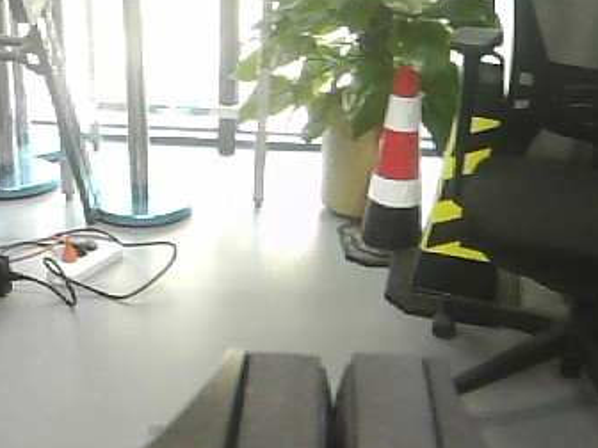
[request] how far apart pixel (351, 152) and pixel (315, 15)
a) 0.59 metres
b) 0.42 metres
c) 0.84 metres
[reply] b)
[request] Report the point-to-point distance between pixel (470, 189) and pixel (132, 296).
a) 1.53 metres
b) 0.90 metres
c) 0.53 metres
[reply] b)
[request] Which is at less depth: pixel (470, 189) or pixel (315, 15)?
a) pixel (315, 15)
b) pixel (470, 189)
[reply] b)
